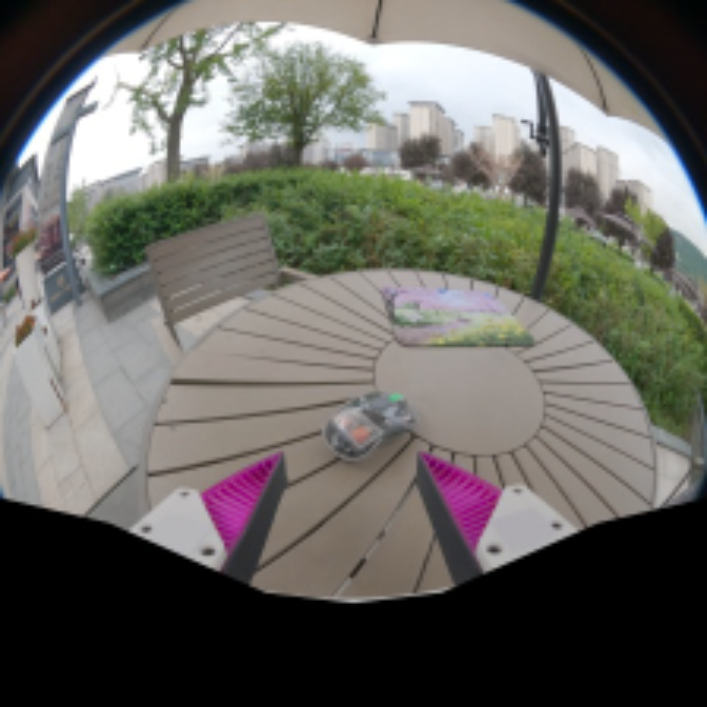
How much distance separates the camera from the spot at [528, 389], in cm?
Roughly 33.6 centimeters.
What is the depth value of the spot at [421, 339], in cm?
The depth is 42.6 centimeters.
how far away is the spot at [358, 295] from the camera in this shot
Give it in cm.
Estimated at 55.7 centimeters.
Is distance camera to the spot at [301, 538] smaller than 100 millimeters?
no
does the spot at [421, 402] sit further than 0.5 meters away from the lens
no
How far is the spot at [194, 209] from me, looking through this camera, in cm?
About 264.1 centimeters.
